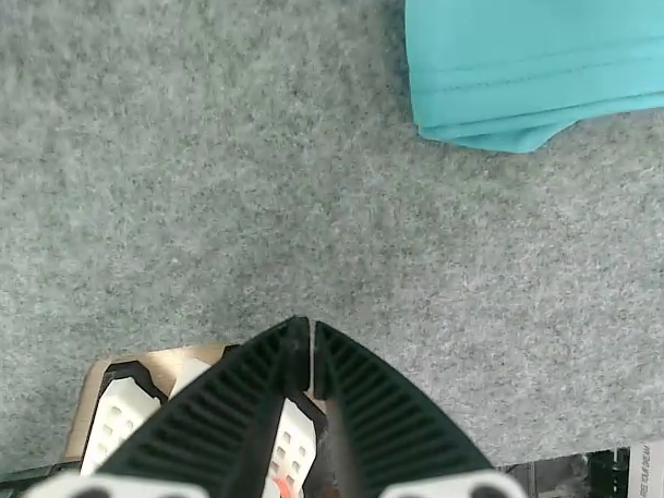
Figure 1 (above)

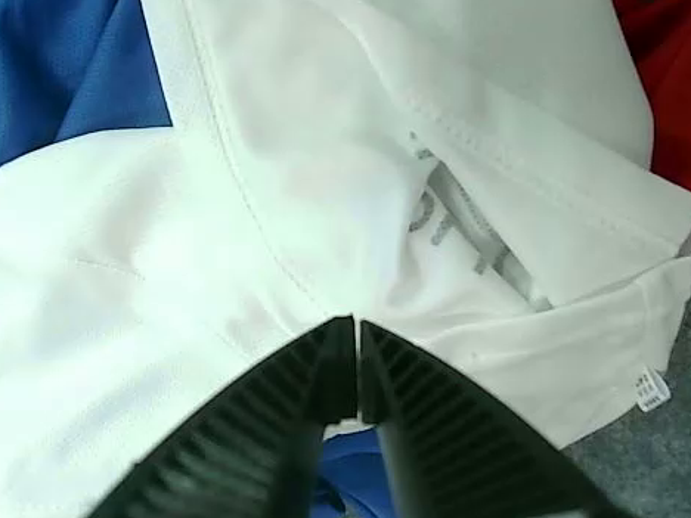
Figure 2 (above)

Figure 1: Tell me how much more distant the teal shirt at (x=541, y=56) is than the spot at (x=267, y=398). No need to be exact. It's 0.06 metres deeper.
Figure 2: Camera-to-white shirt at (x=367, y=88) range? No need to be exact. It's about 0.18 metres away.
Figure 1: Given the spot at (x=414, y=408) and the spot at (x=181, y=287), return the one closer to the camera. Should be the spot at (x=414, y=408).
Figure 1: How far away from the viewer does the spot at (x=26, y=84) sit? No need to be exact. It's about 0.19 metres away.
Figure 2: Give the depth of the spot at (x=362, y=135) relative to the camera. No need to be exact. Depth: 0.18 metres.
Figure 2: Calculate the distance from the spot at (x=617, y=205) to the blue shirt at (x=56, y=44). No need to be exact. Roughly 0.17 metres in a straight line.
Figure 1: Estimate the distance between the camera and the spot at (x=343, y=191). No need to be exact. The spot at (x=343, y=191) sits about 0.21 metres away.
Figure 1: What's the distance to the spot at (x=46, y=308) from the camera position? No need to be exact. That's 0.22 metres.
